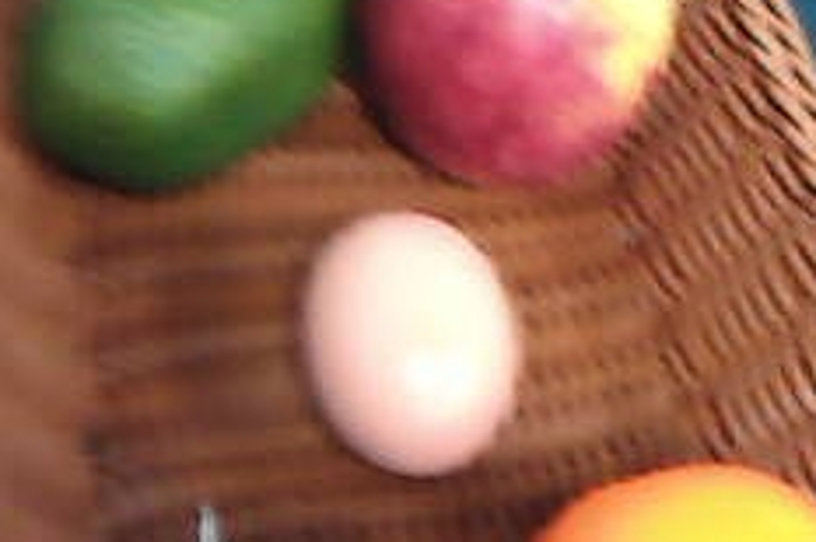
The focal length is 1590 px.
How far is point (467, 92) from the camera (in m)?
0.344
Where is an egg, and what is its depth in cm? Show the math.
Pixel: (411, 333)
Endpoints: (411, 215), (411, 473)
Apparent span = 473 − 215 = 258 px
Real span ≈ 5.5 cm
Distance from the camera = focal length × real span ÷ apparent span = 1590 × 5.5 ÷ 258 = 33.9 cm
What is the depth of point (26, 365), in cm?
30.5
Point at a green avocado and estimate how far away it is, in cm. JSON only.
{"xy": [183, 43], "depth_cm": 32.8}
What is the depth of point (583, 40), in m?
0.340
